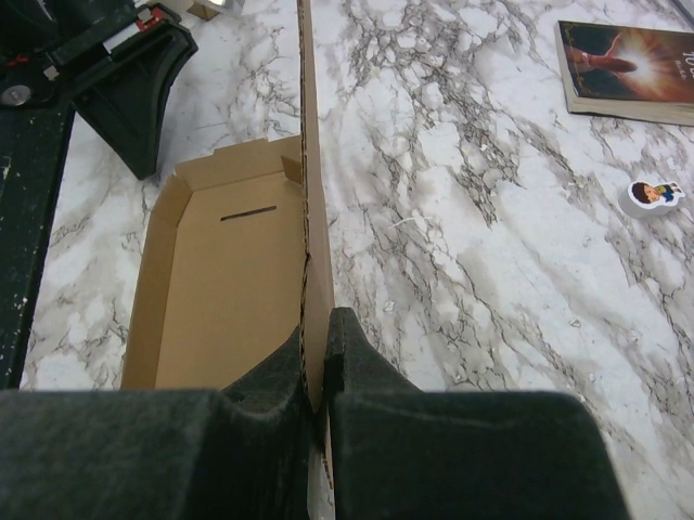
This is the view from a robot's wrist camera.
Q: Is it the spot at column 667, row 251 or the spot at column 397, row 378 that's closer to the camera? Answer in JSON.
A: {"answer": "spot at column 397, row 378"}
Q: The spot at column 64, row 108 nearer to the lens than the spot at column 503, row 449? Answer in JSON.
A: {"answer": false}
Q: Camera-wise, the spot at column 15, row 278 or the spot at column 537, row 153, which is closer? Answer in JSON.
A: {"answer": "spot at column 15, row 278"}
